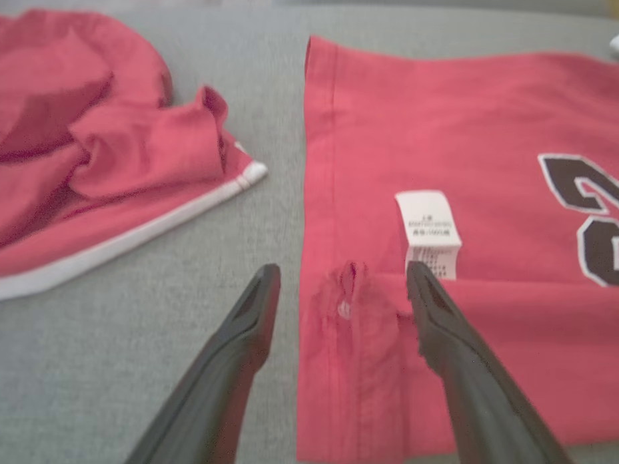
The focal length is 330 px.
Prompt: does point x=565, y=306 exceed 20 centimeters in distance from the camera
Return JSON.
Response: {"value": false}

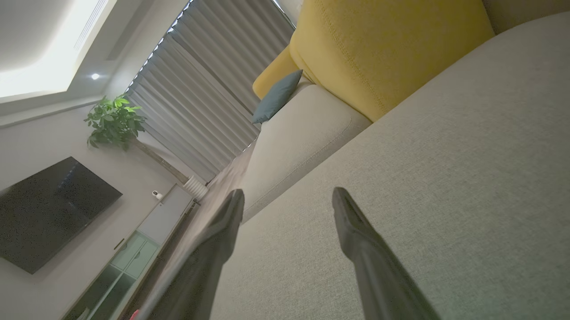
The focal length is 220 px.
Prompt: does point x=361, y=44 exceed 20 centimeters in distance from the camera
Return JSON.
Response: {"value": true}

